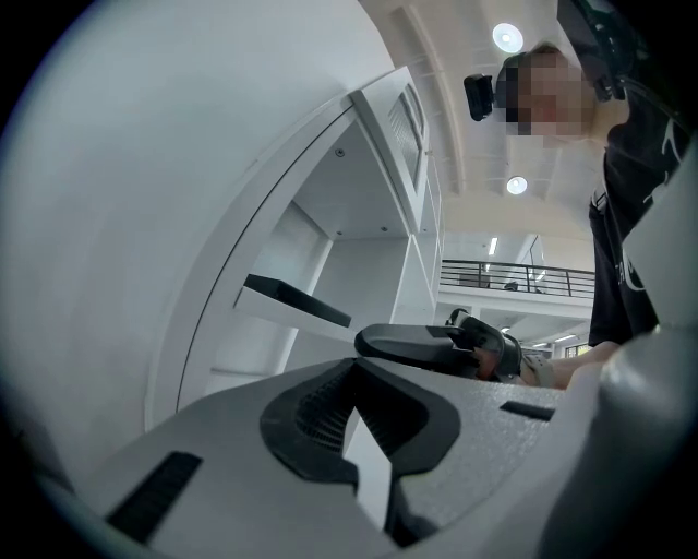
<question>how far away is point (315, 397) from the camera in this shot
[metres]</question>
<answer>0.068 meters</answer>
<question>Judge whether the spot at (293, 301) lies more than 0.073 meters away from the camera.</question>
<answer>yep</answer>
<question>Estimate depth: point (409, 268). [metres]</question>
<answer>0.534 meters</answer>
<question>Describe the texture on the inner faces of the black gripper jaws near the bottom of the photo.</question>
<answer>The inner faces of the black jaws are ribbed with fine ridges.</answer>
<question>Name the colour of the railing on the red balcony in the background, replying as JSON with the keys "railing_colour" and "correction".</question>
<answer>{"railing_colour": "black", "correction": "The balcony is white or pale, not red."}</answer>
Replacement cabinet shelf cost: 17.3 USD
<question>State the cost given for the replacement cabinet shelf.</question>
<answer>The replacement cabinet shelf costs 17.3 USD.</answer>
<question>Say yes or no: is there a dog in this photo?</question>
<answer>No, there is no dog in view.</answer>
<question>Does point (456, 251) sit beyond the 10 meters mark from the camera?</question>
<answer>nope</answer>
